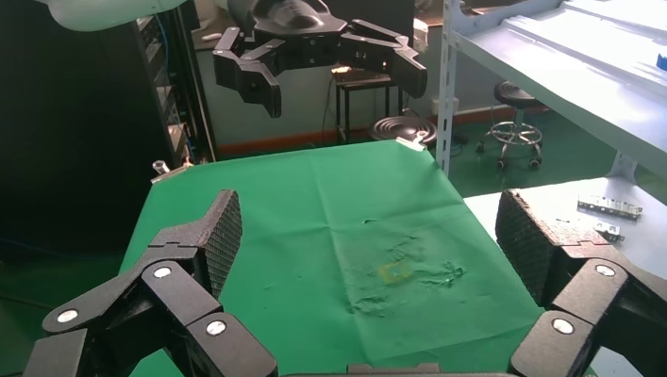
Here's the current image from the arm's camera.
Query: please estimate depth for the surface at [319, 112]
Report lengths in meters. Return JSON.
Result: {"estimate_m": 2.48}
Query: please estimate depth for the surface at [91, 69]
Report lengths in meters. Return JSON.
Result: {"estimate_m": 1.44}
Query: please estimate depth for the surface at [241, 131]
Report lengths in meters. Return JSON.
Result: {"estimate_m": 2.47}
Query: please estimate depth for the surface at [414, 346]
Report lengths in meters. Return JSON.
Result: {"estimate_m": 0.48}
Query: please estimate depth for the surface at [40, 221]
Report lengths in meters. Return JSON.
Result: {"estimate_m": 1.73}
